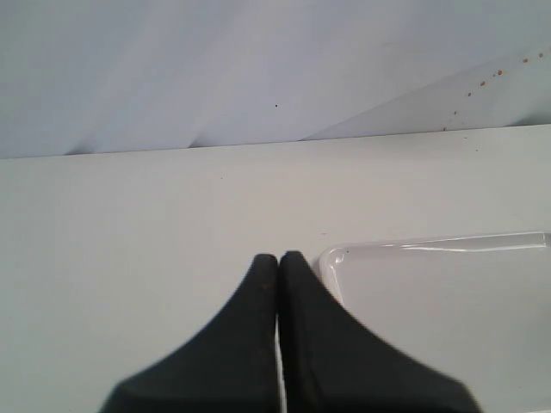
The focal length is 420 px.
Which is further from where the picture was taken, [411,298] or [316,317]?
[411,298]

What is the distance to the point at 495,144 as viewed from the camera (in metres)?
0.628

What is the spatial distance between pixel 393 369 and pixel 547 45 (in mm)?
722

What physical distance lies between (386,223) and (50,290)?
35.4 cm

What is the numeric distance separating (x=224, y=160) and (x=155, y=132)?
0.124 m

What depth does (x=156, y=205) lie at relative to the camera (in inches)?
21.38

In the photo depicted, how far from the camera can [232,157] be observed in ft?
2.151

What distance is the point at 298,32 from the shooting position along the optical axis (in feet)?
1.952

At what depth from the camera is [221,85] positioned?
63.2cm

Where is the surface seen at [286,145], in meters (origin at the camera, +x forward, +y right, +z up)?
(0.677, 0.020, 0.067)

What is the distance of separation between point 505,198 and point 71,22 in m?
0.593

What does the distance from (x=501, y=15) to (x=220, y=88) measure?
40.9 cm

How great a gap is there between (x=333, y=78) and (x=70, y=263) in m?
0.431

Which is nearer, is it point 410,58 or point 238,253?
point 238,253

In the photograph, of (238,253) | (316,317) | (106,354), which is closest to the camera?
(316,317)

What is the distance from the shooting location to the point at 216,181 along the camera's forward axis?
58.7 centimetres

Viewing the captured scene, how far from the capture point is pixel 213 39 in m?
0.593

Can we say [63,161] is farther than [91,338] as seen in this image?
Yes

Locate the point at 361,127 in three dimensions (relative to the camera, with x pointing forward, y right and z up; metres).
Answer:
(0.690, 0.142, 0.097)

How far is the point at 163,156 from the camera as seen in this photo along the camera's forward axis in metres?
0.675

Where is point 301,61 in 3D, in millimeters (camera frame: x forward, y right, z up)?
(618, 40, 184)

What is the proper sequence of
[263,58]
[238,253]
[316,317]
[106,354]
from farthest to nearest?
[263,58]
[238,253]
[106,354]
[316,317]

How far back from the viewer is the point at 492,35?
614 mm
